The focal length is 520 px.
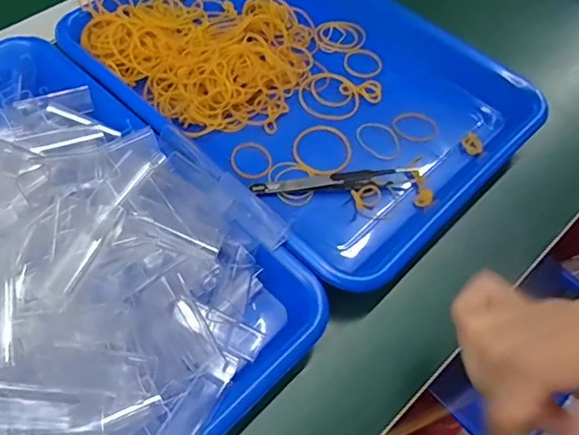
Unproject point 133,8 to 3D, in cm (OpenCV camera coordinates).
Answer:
(-13.6, -18.1, 43.6)

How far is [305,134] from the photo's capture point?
408mm

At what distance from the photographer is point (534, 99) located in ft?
1.40

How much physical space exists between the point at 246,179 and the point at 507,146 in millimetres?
204

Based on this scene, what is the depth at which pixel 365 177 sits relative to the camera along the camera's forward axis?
38.4 centimetres

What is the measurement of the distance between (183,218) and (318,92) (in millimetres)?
184

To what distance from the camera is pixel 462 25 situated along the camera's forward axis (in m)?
0.67

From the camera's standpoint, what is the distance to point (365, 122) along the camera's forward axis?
42.2cm

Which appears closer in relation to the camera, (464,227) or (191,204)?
(191,204)

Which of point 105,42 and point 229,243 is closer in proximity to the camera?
point 229,243

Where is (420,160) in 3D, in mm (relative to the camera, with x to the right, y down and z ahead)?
(95, -43, 410)

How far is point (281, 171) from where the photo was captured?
384 millimetres

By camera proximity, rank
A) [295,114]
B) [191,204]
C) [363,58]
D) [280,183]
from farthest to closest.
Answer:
[363,58] → [295,114] → [280,183] → [191,204]

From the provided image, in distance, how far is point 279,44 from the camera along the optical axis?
44.9cm

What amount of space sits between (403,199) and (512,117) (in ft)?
0.38

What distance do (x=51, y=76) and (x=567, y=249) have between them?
997 millimetres

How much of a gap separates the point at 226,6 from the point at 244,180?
0.19m

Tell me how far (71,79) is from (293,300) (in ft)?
0.77

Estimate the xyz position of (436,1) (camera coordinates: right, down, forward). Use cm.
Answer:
(17.6, -26.6, 67.8)

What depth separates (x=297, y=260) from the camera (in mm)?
323

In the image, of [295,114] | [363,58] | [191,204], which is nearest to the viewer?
[191,204]

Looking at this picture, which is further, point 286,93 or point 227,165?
point 286,93

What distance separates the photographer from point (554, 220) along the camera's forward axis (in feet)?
1.51
